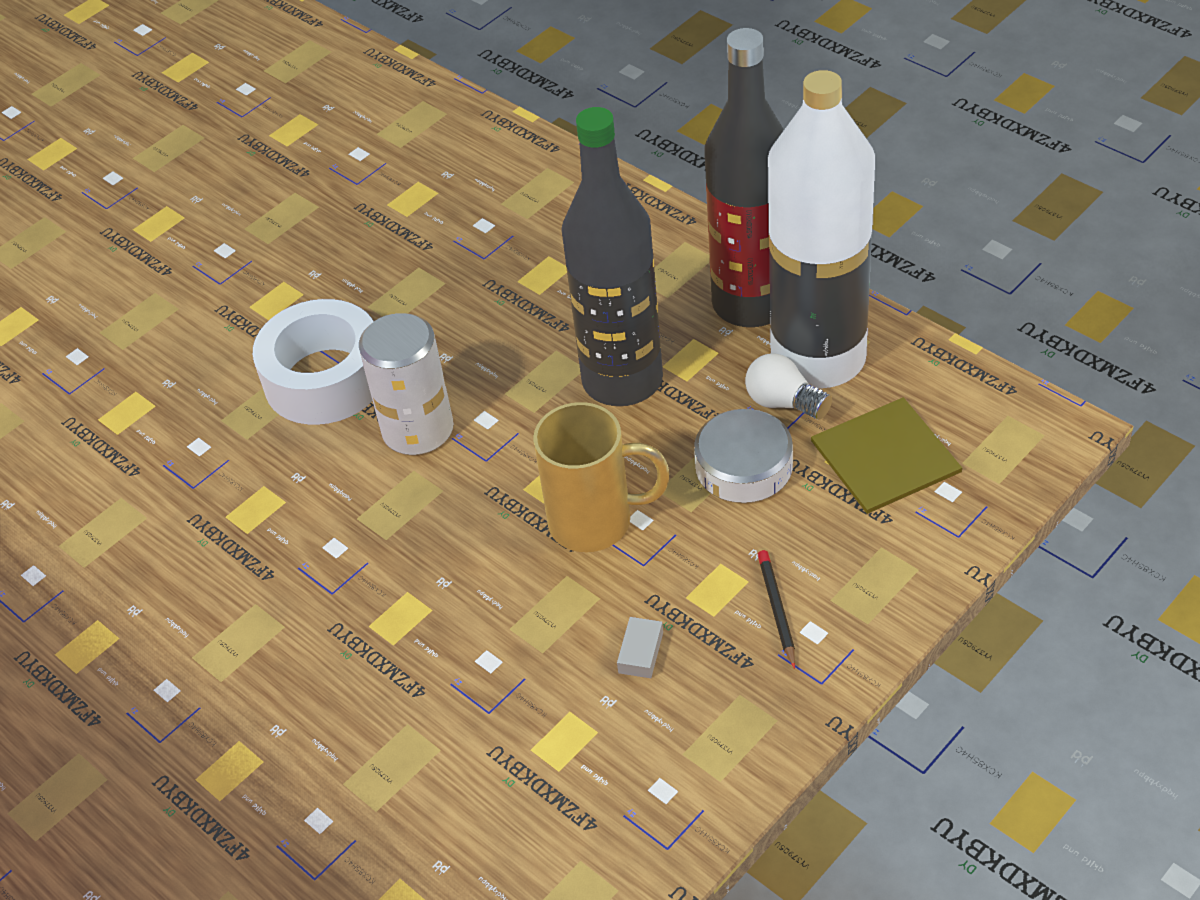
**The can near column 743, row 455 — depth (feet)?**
about 5.0 feet

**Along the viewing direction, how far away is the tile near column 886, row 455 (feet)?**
about 5.1 feet

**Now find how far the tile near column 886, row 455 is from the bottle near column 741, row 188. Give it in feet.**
about 0.9 feet

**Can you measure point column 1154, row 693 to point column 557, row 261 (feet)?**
about 3.2 feet

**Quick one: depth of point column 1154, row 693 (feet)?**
about 7.1 feet

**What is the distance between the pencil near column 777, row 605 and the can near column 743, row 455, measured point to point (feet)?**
about 0.5 feet

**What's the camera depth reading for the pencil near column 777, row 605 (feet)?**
about 4.7 feet

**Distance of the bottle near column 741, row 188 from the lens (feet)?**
about 5.0 feet

